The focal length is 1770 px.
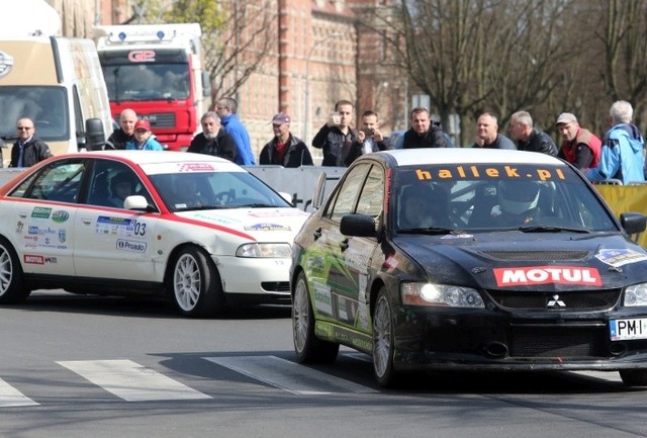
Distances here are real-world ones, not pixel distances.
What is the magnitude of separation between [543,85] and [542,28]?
247 cm

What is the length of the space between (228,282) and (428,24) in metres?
46.1

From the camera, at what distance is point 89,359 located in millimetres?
12547

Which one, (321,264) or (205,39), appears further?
(205,39)

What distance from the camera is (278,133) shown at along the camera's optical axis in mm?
21938

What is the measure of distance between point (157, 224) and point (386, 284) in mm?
6504

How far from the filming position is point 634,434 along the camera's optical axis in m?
8.59

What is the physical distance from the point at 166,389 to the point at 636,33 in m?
49.7

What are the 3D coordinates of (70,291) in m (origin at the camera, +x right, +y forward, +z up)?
(-2.55, 17.86, -0.73)

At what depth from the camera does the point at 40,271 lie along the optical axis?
17578 mm

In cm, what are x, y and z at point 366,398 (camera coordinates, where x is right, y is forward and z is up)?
(25, 1023, -103)

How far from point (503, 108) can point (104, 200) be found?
49860mm

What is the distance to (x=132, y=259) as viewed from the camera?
16.8 metres

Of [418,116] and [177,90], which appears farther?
[177,90]

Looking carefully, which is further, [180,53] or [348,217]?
[180,53]

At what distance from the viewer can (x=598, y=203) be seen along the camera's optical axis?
11.5 meters

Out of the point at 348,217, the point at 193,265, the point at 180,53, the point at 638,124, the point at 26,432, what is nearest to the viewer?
the point at 26,432

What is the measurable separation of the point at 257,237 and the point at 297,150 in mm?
6061

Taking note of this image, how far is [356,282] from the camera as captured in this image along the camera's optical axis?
36.3 feet

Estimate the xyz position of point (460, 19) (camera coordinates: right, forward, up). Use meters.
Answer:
(4.68, 60.53, 6.80)

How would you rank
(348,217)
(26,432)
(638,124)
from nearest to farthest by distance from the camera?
(26,432), (348,217), (638,124)

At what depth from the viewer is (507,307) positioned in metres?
9.92

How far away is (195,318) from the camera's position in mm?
16297
